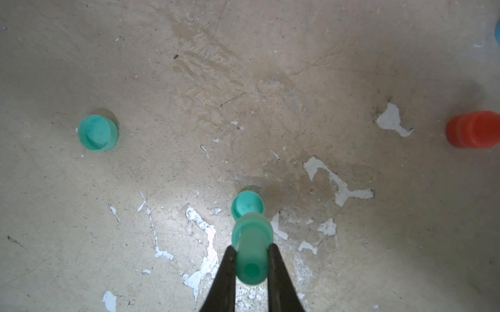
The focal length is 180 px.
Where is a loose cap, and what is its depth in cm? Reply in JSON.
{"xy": [247, 204], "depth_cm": 14.0}
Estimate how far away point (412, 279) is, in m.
0.15
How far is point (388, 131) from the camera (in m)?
0.14
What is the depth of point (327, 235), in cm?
14.6
